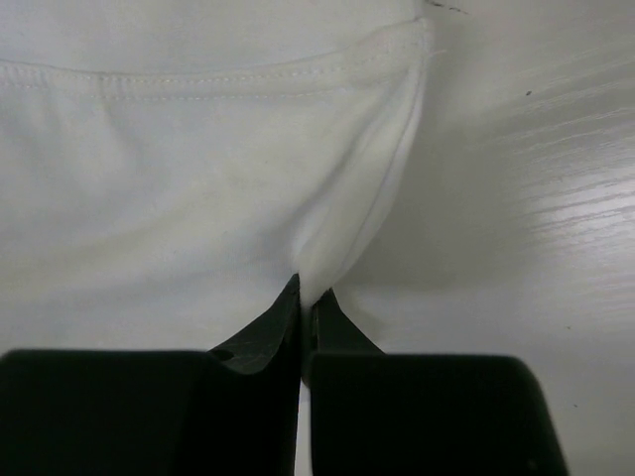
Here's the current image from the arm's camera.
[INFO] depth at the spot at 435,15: 4.6in
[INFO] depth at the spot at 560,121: 4.8in
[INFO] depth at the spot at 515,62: 4.6in
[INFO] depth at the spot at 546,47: 4.5in
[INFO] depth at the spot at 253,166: 5.6in
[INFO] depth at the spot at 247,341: 3.3in
